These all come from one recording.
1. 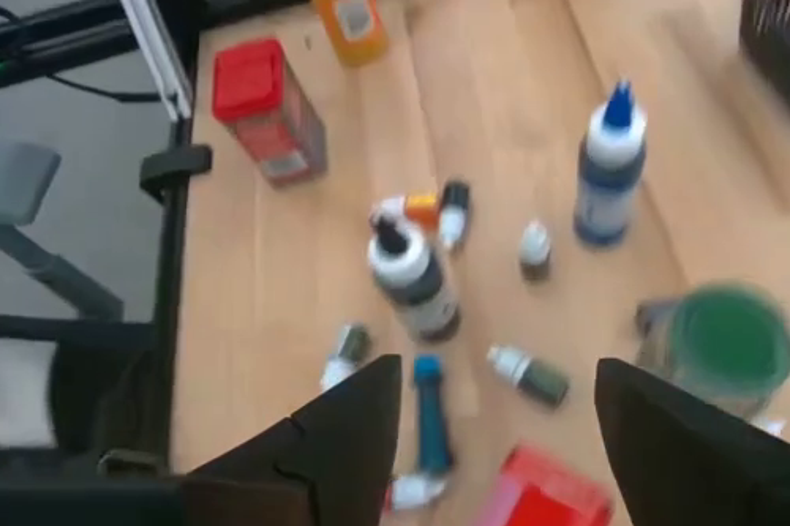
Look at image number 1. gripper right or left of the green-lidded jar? Left.
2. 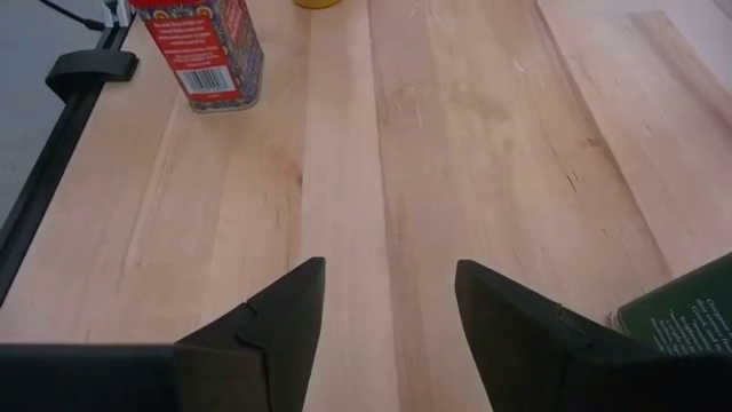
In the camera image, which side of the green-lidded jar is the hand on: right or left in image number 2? Left.
